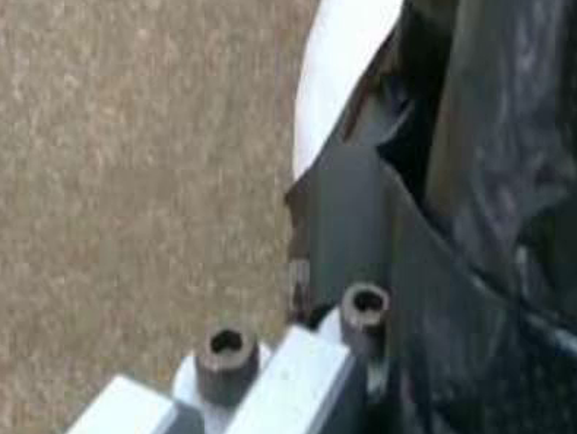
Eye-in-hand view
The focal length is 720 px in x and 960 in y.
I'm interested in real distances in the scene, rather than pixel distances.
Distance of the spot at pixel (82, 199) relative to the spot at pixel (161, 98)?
roughly 2.3 inches
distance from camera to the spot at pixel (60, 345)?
Around 14.2 inches.
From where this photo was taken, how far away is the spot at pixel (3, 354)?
It's roughly 14.0 inches from the lens.
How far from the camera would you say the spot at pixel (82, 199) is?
Maybe 14.9 inches.
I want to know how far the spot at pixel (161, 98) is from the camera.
15.6 inches, roughly.
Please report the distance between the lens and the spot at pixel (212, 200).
The camera is 15.3 inches from the spot at pixel (212, 200).
